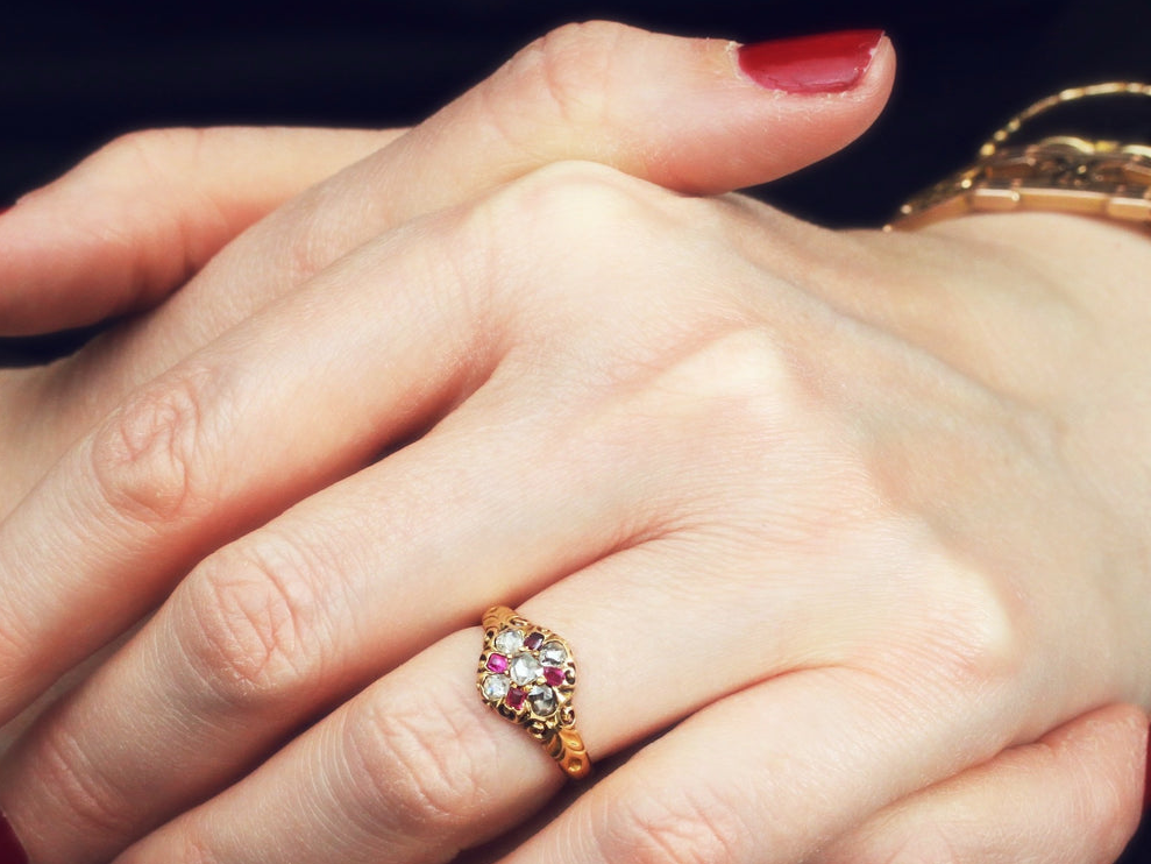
<question>Between point (1121, 169) and point (112, 696), which is nearer the lens?</question>
<answer>point (112, 696)</answer>
<question>How far into the scene is the gold ring seen at (531, 684), counting from the camera? A rough figure will do.</question>
<answer>~0.20 metres</answer>
<question>I'd like the distance from the camera to point (837, 438). A rough figure will do.</question>
<answer>~0.21 metres</answer>
<question>Find the distance between point (267, 694) and the camera. A rough figure will do.</question>
<answer>~0.20 metres</answer>
<question>Tell me the distance between point (1121, 169) and the gold ring seen at (531, 684). A rough figure will do.</question>
<answer>~0.12 metres</answer>
